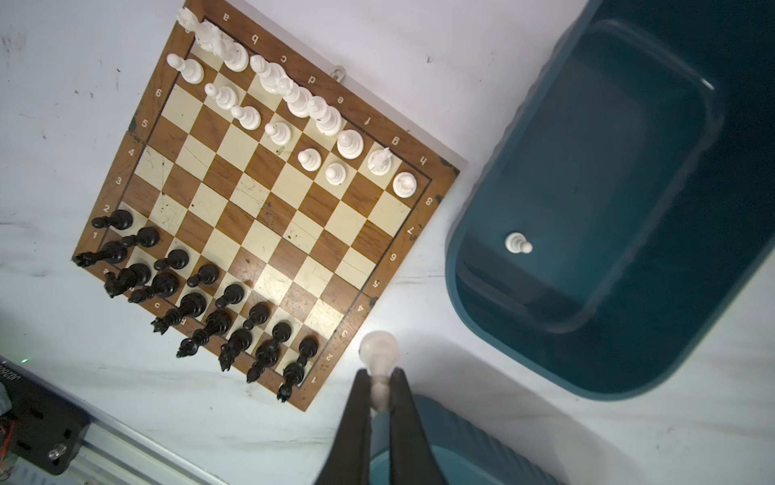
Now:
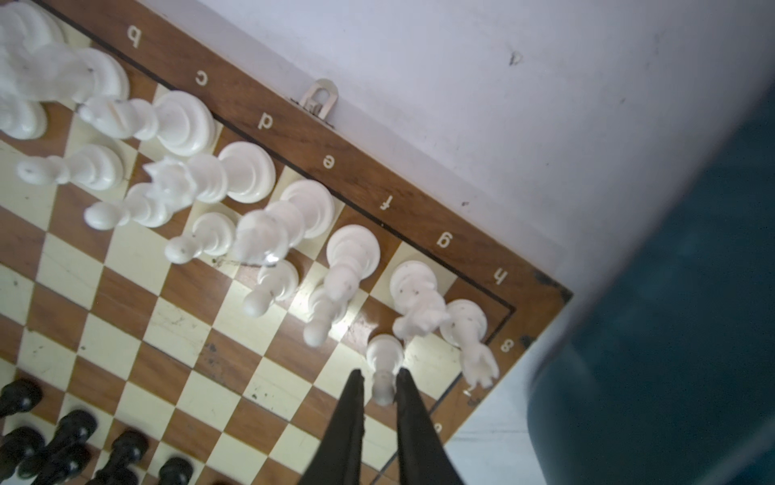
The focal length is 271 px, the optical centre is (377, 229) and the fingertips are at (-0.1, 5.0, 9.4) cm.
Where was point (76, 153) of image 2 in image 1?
[221, 88]
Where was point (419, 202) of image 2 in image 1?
[383, 121]
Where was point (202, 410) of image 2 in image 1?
[256, 247]
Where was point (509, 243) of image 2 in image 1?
[428, 144]
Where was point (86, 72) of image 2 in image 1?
[235, 51]
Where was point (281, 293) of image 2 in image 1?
[311, 169]
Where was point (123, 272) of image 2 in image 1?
[226, 157]
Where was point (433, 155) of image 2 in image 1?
[392, 105]
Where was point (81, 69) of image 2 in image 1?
[234, 50]
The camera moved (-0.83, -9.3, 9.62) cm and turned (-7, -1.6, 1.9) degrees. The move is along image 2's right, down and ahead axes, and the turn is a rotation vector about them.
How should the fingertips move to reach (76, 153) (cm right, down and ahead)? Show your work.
Match in image 1: (221, 88)
Lens distortion: small
Without the rotation = (221, 88) rotated by (7, 1.6, -1.9) degrees = (215, 51)
Shift in x = 215 - 76 = 139 px
Pixels from centre = 215 - 377 = -162 px
Depth = (focal length · move right - pixels from centre · move ahead) / shift = (271 · (-0.83) - (-162) · 9.62) / 139 = (-224.93 - (-1558.44)) / 139 = 1333.51 / 139 = 9.6 cm
Right of the camera ≈ -10.8 cm
Down from the camera ≈ -2.5 cm
Offset = (right, down, depth) - fingertips = (-10.8, -2.5, 9.6) - (-0.1, 5.0, 9.4) = (-10.7, -7.5, 0.2) cm
Between the fingers? no
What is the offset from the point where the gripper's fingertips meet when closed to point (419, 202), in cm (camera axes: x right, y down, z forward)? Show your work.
Match in image 1: (383, 121)
Lens distortion: small, but non-square pixels can throw off triangulation
Estimated depth ≈ 9.9 cm
Right of the camera = (x - centre x) · depth / focal length = (419 - 377) · 9.9 / 271 = 1.5 cm
Down from the camera = (y - centre y) · depth / focal length = (202 - 229) · 9.9 / 271 = -1.0 cm
Offset = (right, down, depth) - fingertips = (1.5, -1.0, 9.9) - (-0.1, 5.0, 9.4) = (1.6, -6.0, 0.5) cm
Between the fingers? no
